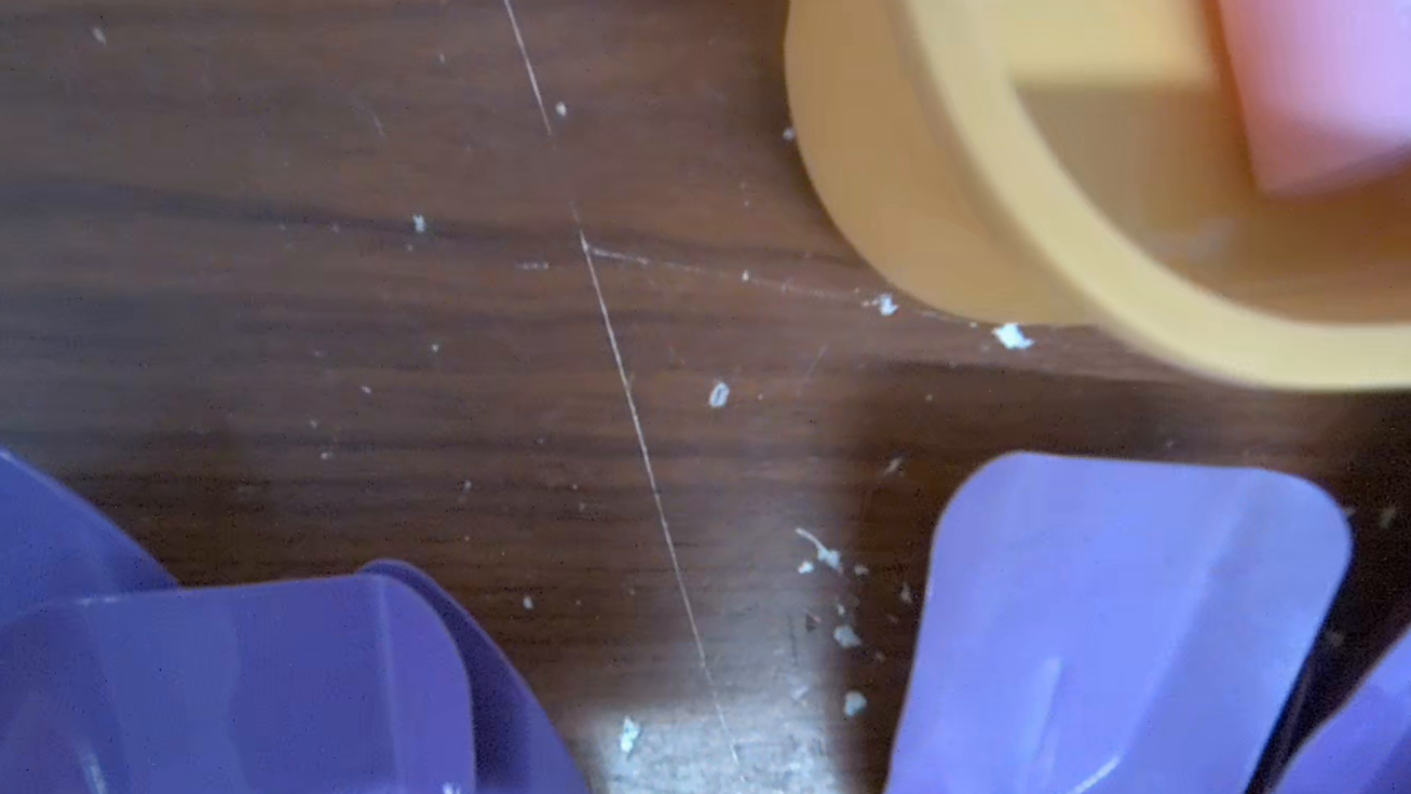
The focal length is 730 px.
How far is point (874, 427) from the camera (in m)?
0.136
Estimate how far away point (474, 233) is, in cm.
12.5
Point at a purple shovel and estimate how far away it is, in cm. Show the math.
Pixel: (1127, 599)
Opposite edges: (919, 637), (1247, 781)
Apparent span = sqrt((1247 - 919)^2 + (781 - 637)^2) = 358 px
Actual span ≈ 6.8 cm
Depth = focal length * actual span / apparent span = 730 * 6.8 / 358 = 13.9 cm
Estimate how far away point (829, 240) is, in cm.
13.2
